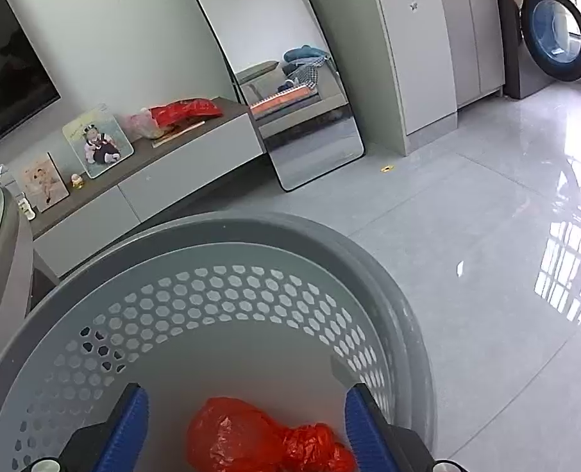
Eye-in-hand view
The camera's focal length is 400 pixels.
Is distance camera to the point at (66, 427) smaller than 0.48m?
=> yes
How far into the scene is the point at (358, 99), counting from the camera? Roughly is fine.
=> It's about 1.6m away.
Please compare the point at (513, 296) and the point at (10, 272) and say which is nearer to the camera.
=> The point at (10, 272), it seems.
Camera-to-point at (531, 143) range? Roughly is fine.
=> The depth is 1.5m.
